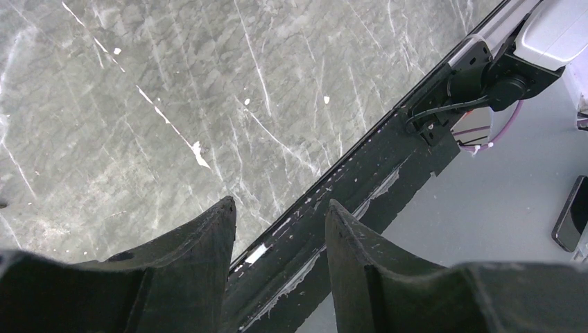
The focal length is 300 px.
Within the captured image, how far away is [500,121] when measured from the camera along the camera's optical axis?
0.517 m

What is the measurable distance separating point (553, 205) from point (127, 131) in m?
0.744

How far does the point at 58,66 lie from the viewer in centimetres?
28.8

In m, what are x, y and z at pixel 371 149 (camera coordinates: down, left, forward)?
(-0.027, -0.110, 0.422)

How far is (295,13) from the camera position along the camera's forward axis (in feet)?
1.232

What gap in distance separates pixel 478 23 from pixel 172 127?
512mm

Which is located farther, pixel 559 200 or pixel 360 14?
pixel 559 200

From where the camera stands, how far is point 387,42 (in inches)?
16.88

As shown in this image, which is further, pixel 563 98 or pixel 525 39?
pixel 563 98

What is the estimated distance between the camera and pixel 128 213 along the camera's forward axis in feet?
1.031

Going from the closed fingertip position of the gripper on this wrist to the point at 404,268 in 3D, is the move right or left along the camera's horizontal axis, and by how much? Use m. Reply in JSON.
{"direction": "right", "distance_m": 0.031}

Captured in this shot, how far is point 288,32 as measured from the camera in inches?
14.70

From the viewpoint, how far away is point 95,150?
0.989 ft

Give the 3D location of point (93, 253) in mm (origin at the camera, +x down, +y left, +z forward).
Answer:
(87, 204, 304)

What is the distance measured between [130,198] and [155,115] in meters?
0.092

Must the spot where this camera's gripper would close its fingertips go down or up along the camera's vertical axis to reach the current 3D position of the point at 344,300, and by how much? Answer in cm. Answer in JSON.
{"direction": "down", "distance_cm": 2.2}

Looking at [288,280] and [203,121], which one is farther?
[288,280]

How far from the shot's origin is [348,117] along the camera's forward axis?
0.408 metres

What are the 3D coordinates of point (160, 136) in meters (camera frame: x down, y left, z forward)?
(-0.035, 0.144, 0.323)

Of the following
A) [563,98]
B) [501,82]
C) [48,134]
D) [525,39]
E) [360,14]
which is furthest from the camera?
[563,98]

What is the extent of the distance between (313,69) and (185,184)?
21.4 centimetres

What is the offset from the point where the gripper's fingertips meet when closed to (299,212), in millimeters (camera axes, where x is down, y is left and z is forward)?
(39, -15, 236)

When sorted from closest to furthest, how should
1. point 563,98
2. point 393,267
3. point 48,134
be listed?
1. point 393,267
2. point 48,134
3. point 563,98

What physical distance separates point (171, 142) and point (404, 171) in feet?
1.048

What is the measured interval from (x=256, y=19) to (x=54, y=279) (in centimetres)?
37.3

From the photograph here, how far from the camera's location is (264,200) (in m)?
0.369

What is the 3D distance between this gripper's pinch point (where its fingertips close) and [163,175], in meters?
0.223
